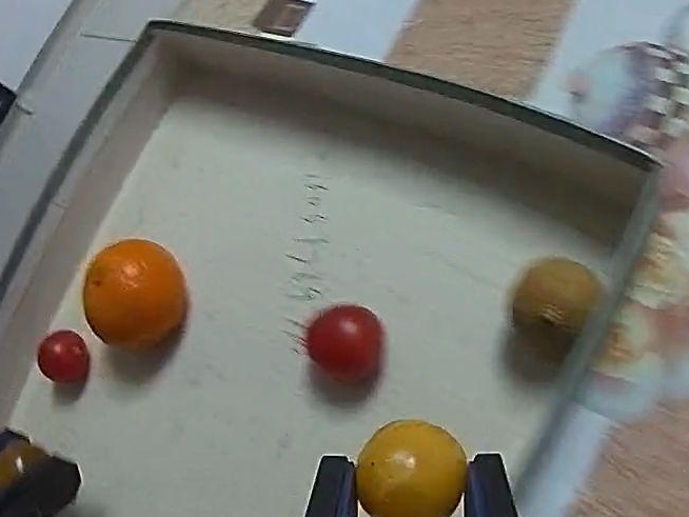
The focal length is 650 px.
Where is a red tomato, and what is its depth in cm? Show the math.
Pixel: (343, 339)
Edge pixels: (304, 343), (382, 343)
Size in pixels = 382 − 304 = 78 px
Actual size ≈ 2.3 cm
Depth = focal length × actual size ÷ size in pixels = 650 × 2.3 ÷ 78 = 19.2 cm
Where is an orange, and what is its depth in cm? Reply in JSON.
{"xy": [133, 282], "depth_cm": 20.0}
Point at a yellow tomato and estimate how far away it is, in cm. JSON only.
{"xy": [413, 468], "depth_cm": 11.5}
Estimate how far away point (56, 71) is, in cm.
127.6
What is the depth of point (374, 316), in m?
0.19
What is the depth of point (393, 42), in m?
0.23
